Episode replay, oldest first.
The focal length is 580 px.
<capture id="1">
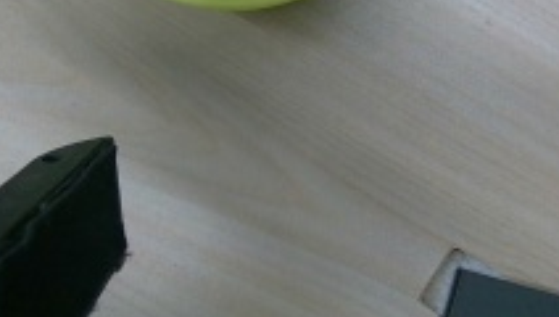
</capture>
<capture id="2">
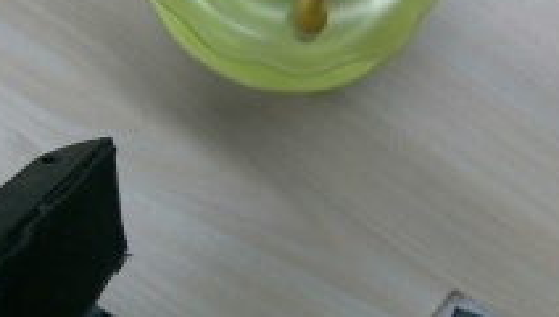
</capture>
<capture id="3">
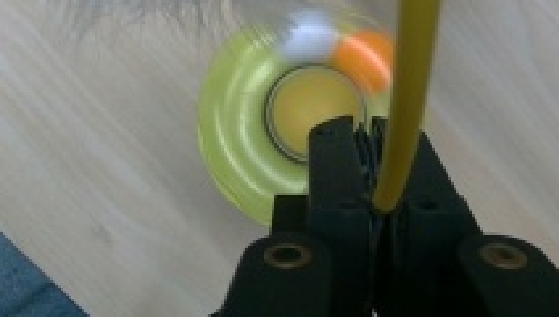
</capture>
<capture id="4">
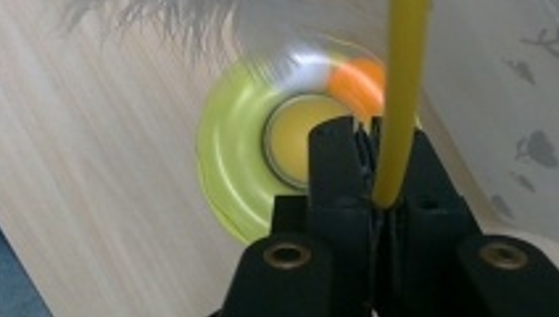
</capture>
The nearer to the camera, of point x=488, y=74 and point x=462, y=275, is point x=462, y=275.
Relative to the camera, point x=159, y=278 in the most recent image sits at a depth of 366 mm.
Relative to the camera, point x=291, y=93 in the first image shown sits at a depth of 169 mm.
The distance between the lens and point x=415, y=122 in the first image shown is 171 mm.
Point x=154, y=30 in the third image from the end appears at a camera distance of 197 mm.
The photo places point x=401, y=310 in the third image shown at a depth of 82 mm.
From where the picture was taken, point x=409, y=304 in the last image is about 81 mm away.
